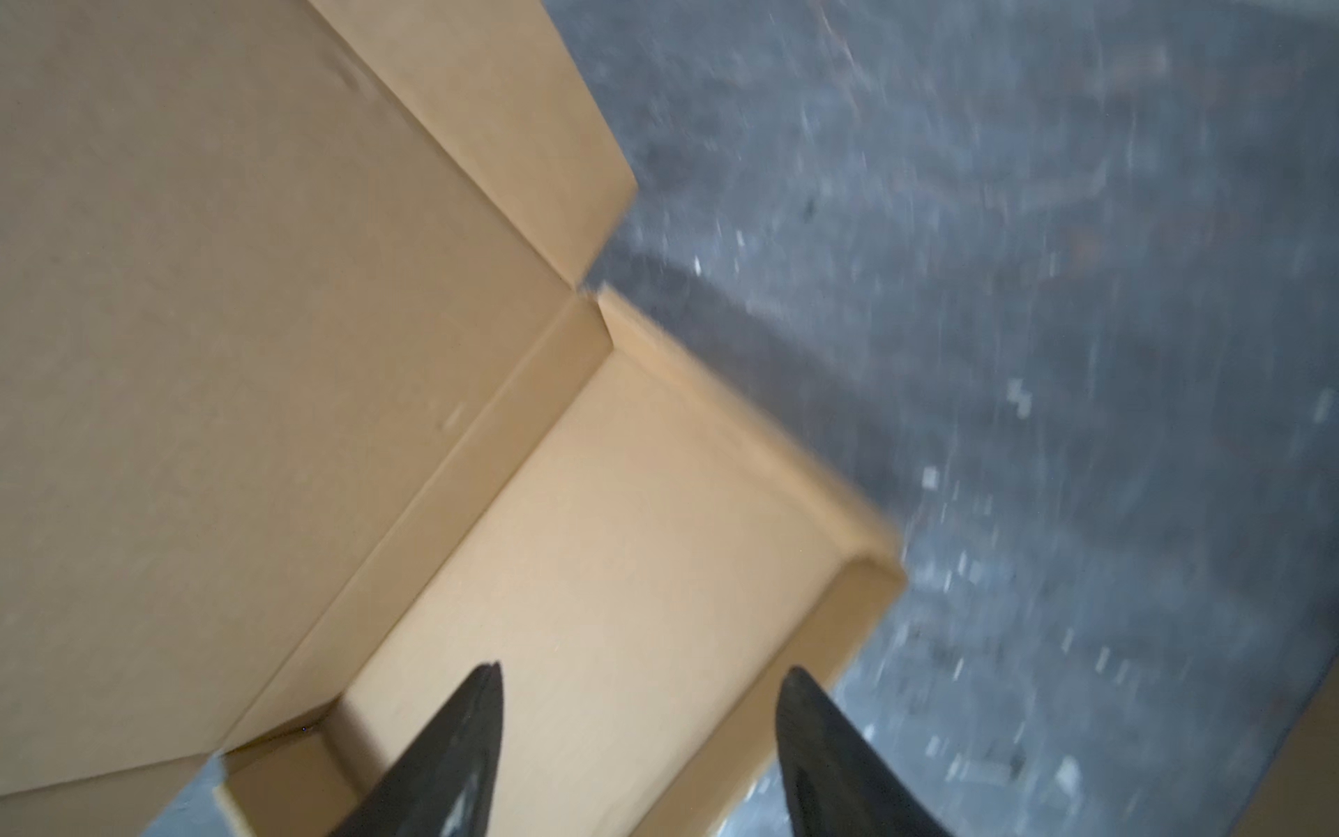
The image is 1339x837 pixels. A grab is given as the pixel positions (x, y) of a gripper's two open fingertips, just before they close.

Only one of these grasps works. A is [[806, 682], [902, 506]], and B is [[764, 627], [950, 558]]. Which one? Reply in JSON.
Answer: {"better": "A", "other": "slips"}

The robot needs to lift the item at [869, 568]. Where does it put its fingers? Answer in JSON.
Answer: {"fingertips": [[820, 575], [896, 628]]}

